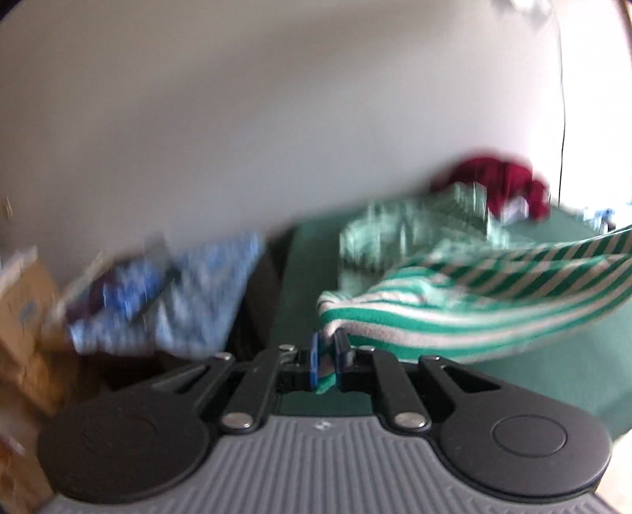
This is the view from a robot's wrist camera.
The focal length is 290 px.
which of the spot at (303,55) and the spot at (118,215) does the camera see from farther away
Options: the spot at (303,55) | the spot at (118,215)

the spot at (118,215)

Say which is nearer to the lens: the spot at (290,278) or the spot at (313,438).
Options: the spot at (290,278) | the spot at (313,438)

the spot at (313,438)

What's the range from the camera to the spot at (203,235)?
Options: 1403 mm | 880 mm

880 mm

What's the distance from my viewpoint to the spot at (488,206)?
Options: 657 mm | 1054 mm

657 mm

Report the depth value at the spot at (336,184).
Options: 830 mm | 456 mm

830 mm

